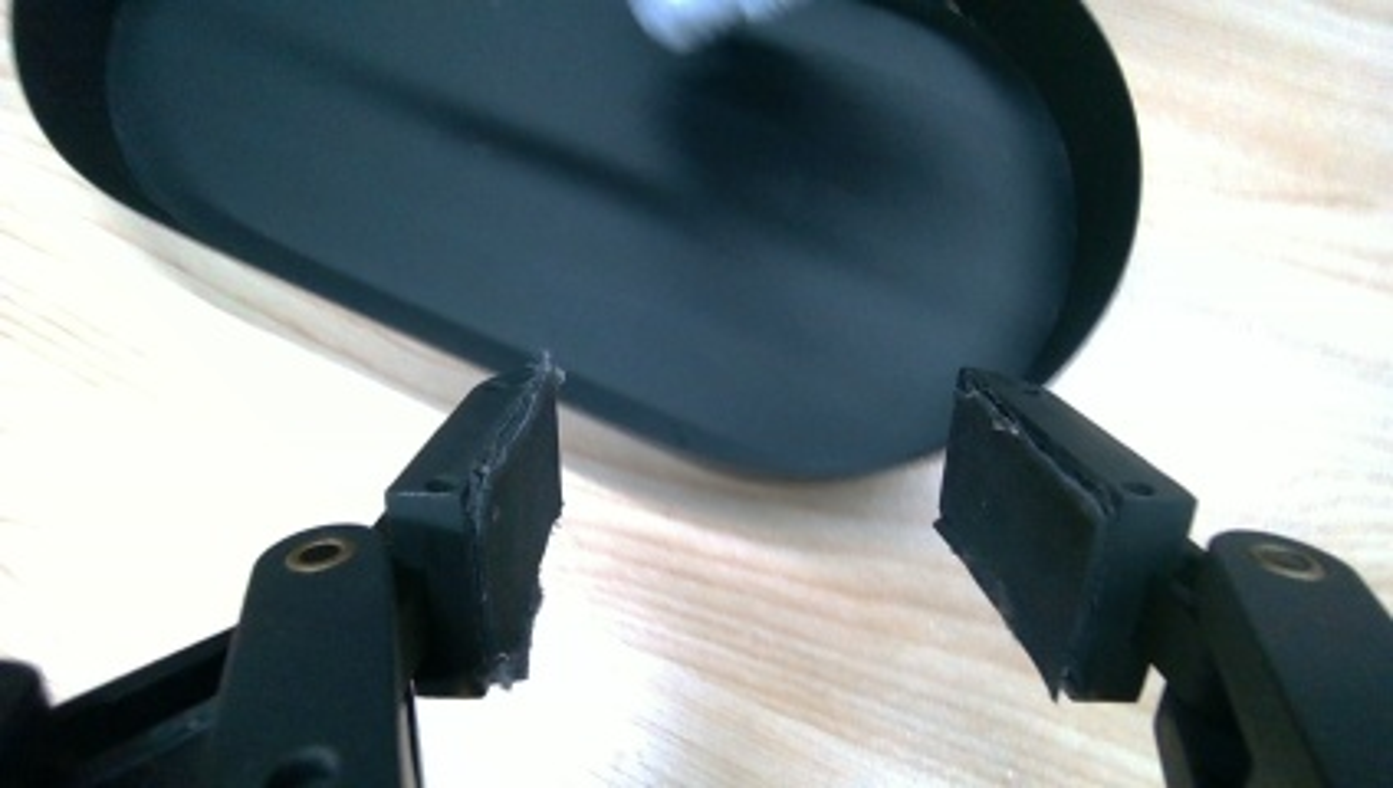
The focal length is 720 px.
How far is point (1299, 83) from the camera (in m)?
0.20
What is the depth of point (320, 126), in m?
0.21
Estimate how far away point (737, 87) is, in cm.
20.2
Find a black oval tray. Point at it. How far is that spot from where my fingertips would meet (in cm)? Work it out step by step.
Where the fingertips would meet: at (751, 435), depth ≈ 11.2 cm
Black oval tray: at (799, 218), depth ≈ 19.4 cm
Ahead = object depth − fingertip depth = 19.4 − 11.2 = 8.2 cm
Right of the fingertips ≈ 2.0 cm
Down from the fingertips ≈ -5.4 cm
Total distance = √(ahead² + right² + down²) = √(8.2² + 2.0² + (-5.4)²) = 10.0 cm
